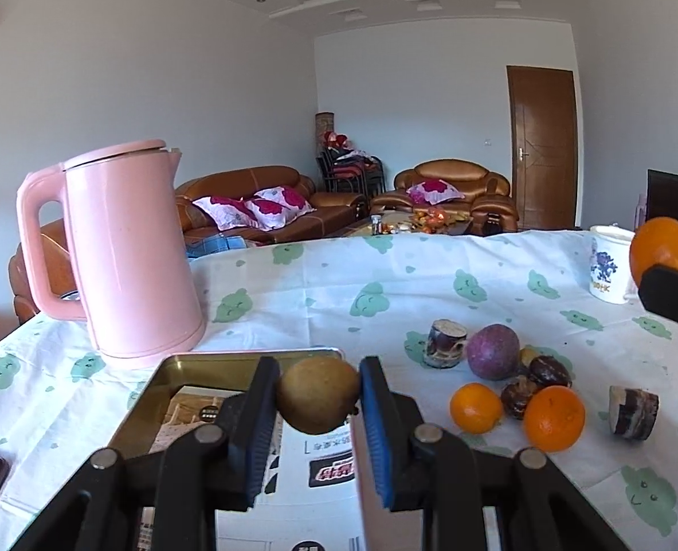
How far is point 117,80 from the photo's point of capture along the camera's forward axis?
197.1 centimetres

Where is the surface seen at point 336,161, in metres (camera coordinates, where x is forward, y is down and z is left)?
(4.161, -1.402, 0.019)

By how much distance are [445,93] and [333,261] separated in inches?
166.73

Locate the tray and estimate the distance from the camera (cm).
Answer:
(191, 366), 26.8 cm

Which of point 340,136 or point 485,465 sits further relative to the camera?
point 340,136

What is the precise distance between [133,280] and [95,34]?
2.764 meters

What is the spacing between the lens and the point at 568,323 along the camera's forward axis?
0.354 m

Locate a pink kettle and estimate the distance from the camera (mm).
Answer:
(128, 253), 297 mm

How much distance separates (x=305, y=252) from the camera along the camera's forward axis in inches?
19.33

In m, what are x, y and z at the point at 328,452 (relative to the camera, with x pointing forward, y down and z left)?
(0.215, 0.119, 0.006)

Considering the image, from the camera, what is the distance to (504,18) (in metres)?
3.152

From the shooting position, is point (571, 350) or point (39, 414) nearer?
point (39, 414)

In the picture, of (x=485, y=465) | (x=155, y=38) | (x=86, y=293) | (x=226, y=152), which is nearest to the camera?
(x=485, y=465)

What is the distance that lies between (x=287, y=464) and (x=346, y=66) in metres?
4.966

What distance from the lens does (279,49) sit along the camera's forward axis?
3638 millimetres

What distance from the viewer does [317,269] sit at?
0.474 m

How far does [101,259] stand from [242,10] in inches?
158.48

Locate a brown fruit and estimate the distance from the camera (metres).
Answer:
(318, 396), 0.099 metres

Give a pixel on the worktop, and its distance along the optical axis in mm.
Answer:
(443, 276), 481 mm

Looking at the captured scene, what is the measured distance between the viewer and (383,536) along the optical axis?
6.07 inches

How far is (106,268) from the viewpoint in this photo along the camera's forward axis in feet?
0.953
